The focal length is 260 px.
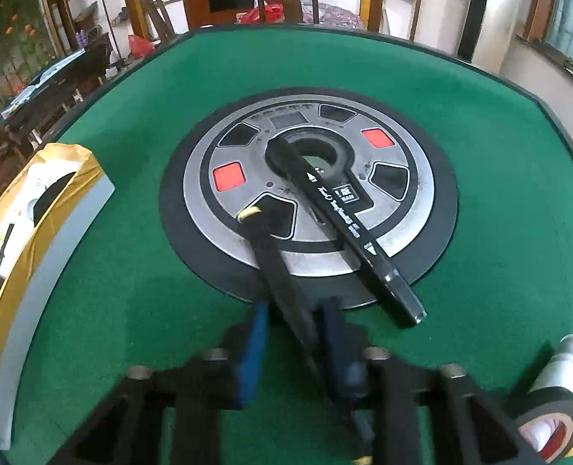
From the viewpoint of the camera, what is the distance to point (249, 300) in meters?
0.133

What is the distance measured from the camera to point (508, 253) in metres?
0.135

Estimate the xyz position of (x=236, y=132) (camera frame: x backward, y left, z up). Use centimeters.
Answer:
(-20.9, 4.4, 8.7)

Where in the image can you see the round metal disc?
(288, 249)

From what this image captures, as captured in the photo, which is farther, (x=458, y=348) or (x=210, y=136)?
(x=210, y=136)

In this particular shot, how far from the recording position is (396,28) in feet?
4.432

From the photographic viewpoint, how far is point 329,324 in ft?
0.304

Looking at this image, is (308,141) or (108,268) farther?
(308,141)

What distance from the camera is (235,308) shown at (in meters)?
0.131

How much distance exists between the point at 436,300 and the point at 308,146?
5.61 inches

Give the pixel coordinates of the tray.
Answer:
(16, 268)

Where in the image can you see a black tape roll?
(548, 427)

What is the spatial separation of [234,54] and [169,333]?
400 mm

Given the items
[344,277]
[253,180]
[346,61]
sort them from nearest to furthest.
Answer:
[344,277], [253,180], [346,61]

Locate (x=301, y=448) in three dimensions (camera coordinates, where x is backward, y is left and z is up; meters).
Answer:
(-0.091, -0.006, -0.103)

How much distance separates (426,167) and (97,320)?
0.862ft

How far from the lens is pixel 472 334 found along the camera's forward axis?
0.112m

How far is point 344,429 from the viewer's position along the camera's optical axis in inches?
3.74

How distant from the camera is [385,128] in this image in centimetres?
20.4

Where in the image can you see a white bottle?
(563, 364)

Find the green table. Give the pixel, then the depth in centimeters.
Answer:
[506,163], 18.5 centimeters

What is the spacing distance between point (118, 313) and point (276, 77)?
0.950ft
